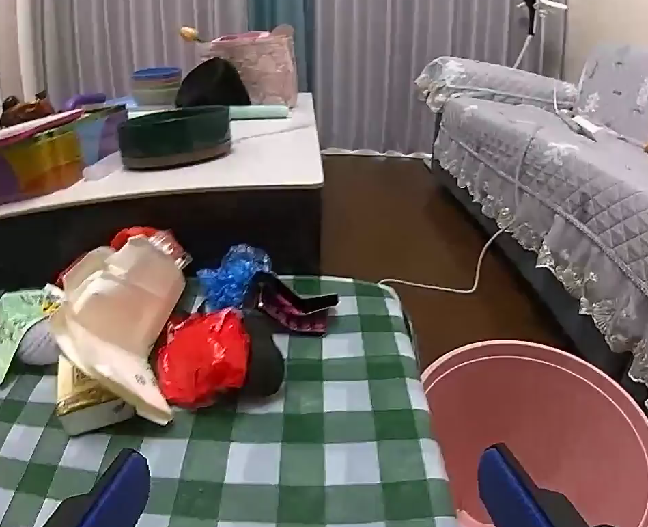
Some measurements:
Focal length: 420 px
Operator: Estimate how far the point at (562, 339) lies from the point at (264, 311) in the physical scene.
A: 143.9 cm B: 23.6 cm C: 78.8 cm D: 43.1 cm
Robot: C
Operator: Range to the point at (181, 152)?
A: 77.4 cm B: 44.7 cm C: 134.1 cm
Robot: B
Operator: Please tell me the depth of the point at (264, 311) as seen from the camera.
A: 68.6 cm B: 140.5 cm C: 33.5 cm
Robot: C
Operator: Determine the additional camera distance of the point at (483, 113) over the point at (531, 437).
A: 82.0 cm B: 51.7 cm
Robot: A
